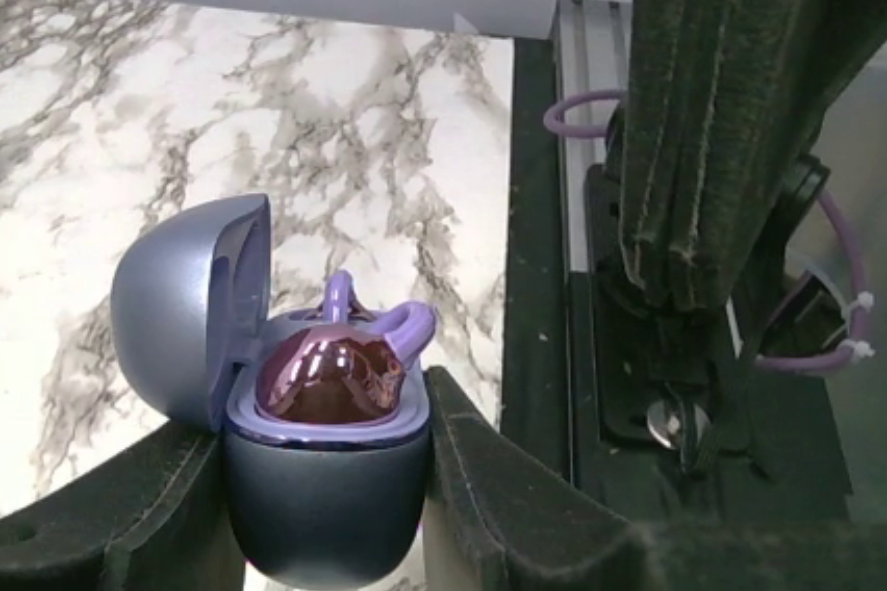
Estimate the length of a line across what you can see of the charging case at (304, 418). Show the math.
True size: about 5.3 cm
Opposite edges: (170, 219), (400, 560)
Apparent size = sqrt((400 - 170)^2 + (560 - 219)^2) = 411 px
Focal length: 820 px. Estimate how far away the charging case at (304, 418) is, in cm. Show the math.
Distance from the camera = focal length * true size / apparent size = 820 * 5.3 / 411 = 10.6 cm
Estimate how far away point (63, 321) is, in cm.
41.7
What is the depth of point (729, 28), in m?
0.082
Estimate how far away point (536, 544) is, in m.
0.071
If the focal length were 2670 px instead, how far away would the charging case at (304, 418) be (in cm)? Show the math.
Distance from the camera = focal length * true size / apparent size = 2670 * 5.3 / 411 = 34.4 cm
